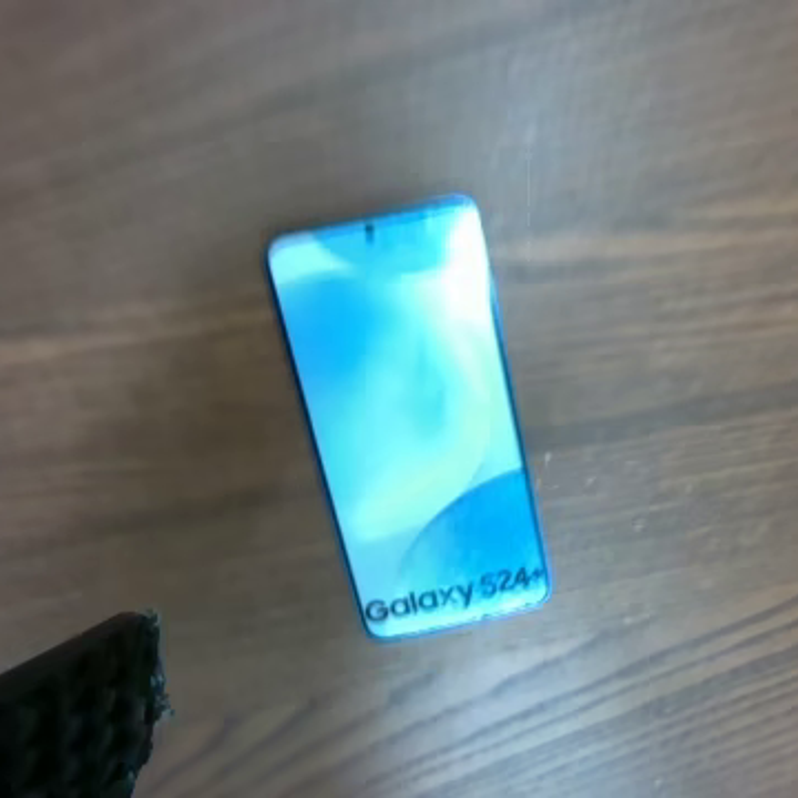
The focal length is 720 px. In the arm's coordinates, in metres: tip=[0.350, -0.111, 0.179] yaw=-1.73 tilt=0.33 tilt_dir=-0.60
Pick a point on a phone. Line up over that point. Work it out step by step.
Phone: pixel (382, 280)
Spot straight below the gripper: (439, 417)
Error right in the picture ≈ -0.020 m
Error up in the picture ≈ 0.048 m
Picture right, in the arm's axes = (cos(yaw), sin(yaw)) = (cos(-1.73), sin(-1.73)) = (-0.159, -0.987)
Picture up, in the arm's axes = (-sin(yaw), cos(yaw)) = (0.987, -0.159)
Move = error right · picture right + error up · picture up = -0.020 · (-0.159, -0.987) + 0.048 · (0.987, -0.159) = (0.051, 0.012) m
Target = tip + move = (0.350, -0.111) + (0.051, 0.012) = (0.401, -0.099) m
Distance to move = √(0.051² + 0.012²) = 0.052 m
Already lined up (within 0.02 m)? 0.052 ≥ 0.02, so no
